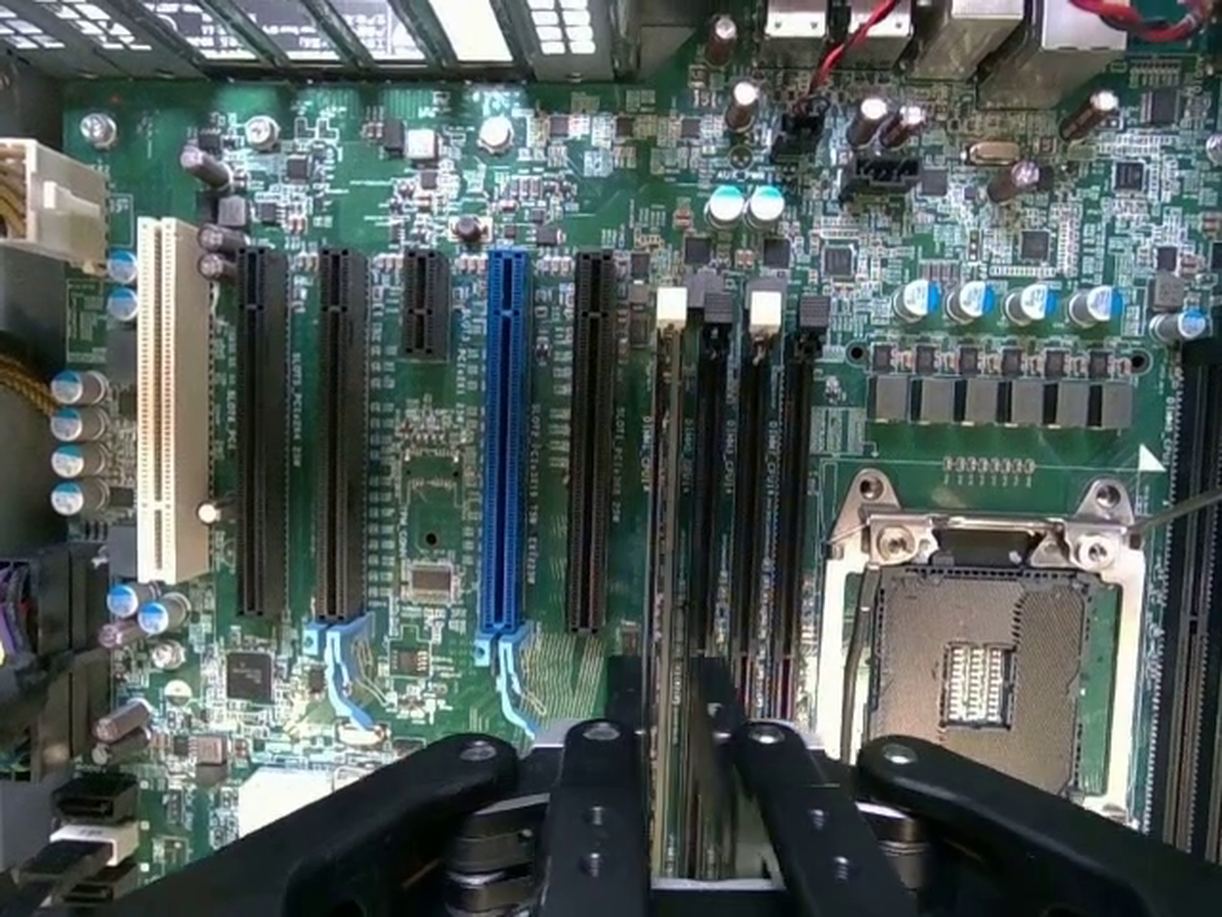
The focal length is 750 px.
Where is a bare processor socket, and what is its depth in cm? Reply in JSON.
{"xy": [976, 671], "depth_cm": 18.2}
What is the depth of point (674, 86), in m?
0.180
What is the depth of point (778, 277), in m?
0.178
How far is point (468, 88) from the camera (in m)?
0.182
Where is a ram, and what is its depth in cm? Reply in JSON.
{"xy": [667, 495], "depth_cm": 18.3}
